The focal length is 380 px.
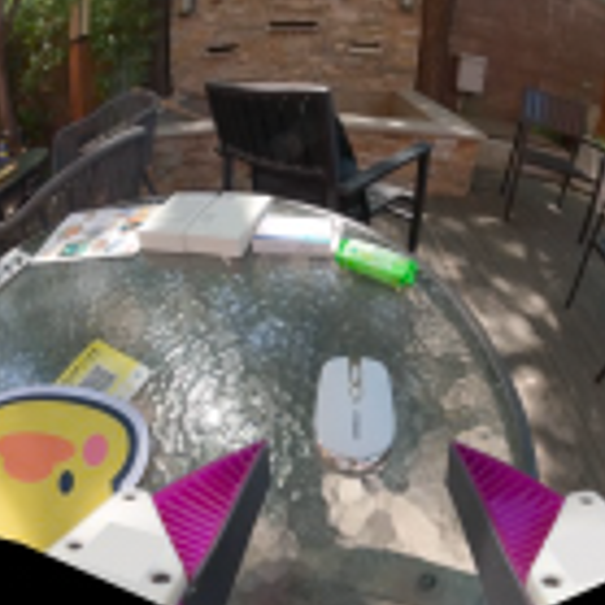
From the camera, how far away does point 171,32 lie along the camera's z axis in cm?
309.3

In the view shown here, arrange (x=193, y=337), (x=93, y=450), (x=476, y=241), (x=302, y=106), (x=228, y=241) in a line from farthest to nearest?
1. (x=476, y=241)
2. (x=302, y=106)
3. (x=228, y=241)
4. (x=193, y=337)
5. (x=93, y=450)

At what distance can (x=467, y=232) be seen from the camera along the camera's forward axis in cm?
196.7

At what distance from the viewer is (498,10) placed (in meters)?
2.919

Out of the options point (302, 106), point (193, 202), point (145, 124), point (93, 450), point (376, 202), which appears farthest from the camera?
point (145, 124)

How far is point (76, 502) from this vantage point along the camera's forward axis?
0.216 m

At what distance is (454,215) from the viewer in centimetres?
212.6

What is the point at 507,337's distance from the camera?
133.8cm

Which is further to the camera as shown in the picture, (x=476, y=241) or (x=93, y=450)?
(x=476, y=241)

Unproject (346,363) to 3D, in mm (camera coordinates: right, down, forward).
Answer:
(36, 51, 318)

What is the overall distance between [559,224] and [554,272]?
0.712m

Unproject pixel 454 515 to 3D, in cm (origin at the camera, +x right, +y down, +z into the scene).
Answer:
(9.6, 14.3, 20.9)

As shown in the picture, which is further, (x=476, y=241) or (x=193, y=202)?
(x=476, y=241)

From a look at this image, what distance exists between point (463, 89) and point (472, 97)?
178 millimetres

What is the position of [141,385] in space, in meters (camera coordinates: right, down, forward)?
(-0.143, 0.071, 0.308)

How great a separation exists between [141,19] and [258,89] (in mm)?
3199

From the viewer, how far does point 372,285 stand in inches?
16.04

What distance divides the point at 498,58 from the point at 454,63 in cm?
58.8

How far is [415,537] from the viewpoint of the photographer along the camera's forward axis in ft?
0.662

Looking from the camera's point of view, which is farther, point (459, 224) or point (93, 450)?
point (459, 224)

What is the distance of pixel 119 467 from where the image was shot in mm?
244

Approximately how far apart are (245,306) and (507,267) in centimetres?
171.6

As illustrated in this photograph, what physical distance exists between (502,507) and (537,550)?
26 mm
